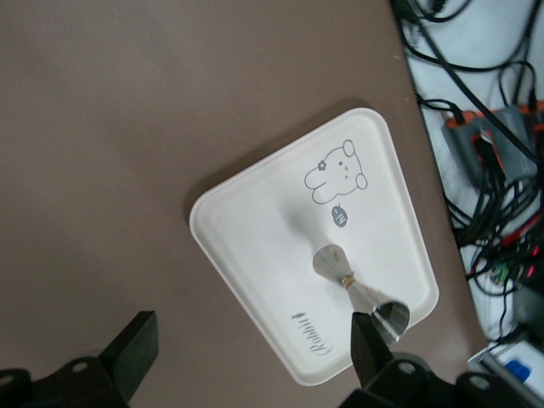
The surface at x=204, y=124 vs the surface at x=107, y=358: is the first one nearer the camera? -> No.
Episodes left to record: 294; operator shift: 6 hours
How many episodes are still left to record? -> 294 episodes
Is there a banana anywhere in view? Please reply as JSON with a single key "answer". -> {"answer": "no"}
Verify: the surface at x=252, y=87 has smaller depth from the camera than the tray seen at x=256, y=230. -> Yes.
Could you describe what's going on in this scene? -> A white tray with rounded corners and a cartoon drawing sits on a brown surface, with a shiny double-ended metal cup lying on it. Dark gripper fingers reach in from the bottom edge. Off to the right, there is a tangle of black cables and some electronics.
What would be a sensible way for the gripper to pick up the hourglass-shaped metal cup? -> Grip it gently around its narrow waist.
